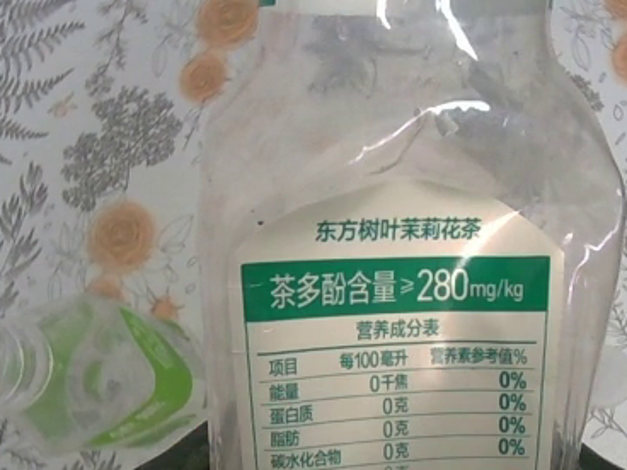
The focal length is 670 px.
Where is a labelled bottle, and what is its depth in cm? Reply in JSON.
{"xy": [89, 375], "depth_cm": 25.6}
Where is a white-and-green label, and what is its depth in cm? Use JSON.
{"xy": [396, 309], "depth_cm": 8.4}
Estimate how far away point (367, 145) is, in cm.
8.2
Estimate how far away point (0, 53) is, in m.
0.412
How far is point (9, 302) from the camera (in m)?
0.388
